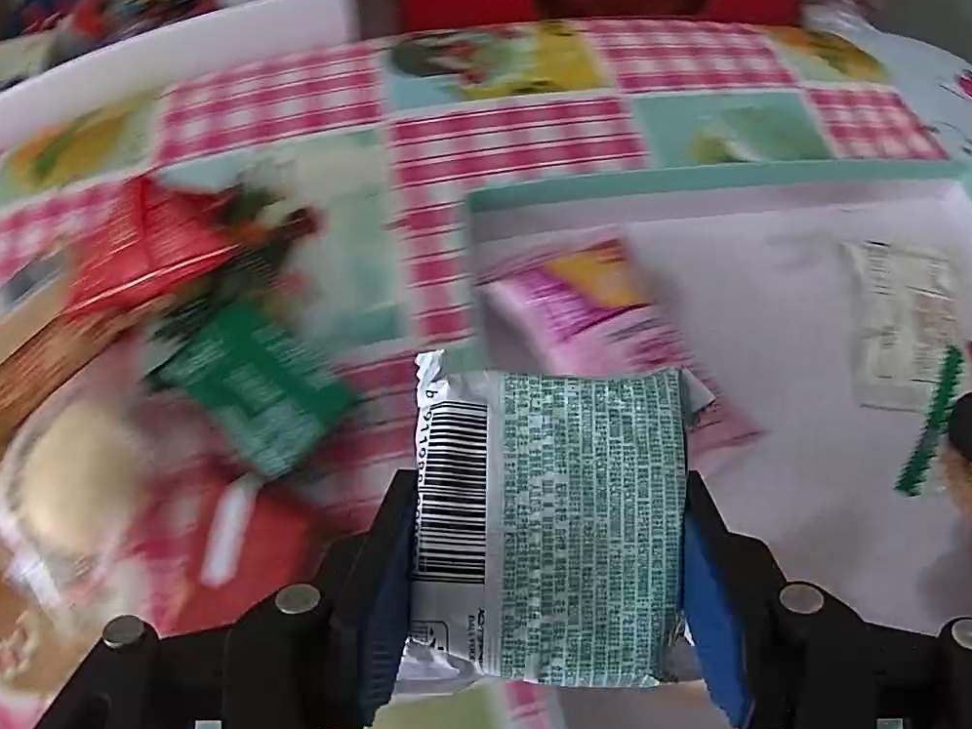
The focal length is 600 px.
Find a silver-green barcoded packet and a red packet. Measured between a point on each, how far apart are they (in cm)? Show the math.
Silver-green barcoded packet: at (552, 483), depth ≈ 10.0 cm
Red packet: at (156, 241), depth ≈ 18.0 cm
Offset across the image ≈ 15.1 cm
Depth offset = 18.0 - 10.0 = 8.0 cm
Total distance = √(offset across the image² + depth offset²) = √(15.1² + 8.0²) = 17.1 cm
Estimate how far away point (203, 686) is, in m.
0.063
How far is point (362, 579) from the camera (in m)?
0.081
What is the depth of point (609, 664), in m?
0.094
